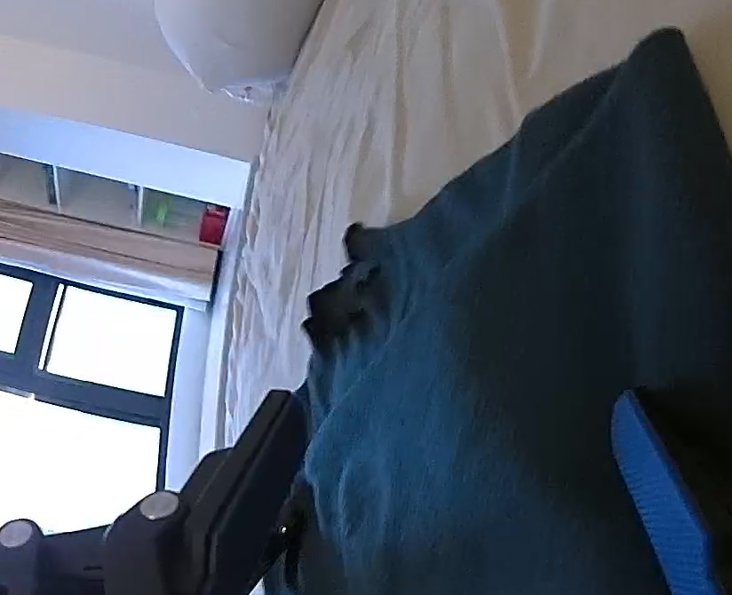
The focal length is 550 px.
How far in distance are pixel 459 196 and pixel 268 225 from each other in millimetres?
681

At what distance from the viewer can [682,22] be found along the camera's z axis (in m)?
0.122

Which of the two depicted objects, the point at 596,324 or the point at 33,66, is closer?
the point at 596,324

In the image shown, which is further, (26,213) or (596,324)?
(26,213)

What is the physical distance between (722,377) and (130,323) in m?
2.846

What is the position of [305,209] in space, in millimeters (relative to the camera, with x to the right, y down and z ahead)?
(-71, -99, 616)

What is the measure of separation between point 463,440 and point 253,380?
1.850 feet

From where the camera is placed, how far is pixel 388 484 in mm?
227

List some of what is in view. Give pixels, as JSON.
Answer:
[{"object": "window", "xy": [28, 392]}]

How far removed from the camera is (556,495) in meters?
0.129

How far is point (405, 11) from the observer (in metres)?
0.416

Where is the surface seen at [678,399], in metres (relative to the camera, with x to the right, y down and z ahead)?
(0.064, 0.023, 0.099)

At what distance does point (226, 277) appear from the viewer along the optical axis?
230.3cm

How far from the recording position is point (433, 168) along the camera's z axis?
0.281 meters

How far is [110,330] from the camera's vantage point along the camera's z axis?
101.21 inches

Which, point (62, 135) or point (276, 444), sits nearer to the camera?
point (276, 444)

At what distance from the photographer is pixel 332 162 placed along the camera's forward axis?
0.530 meters

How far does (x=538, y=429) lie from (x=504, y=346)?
0.096 ft
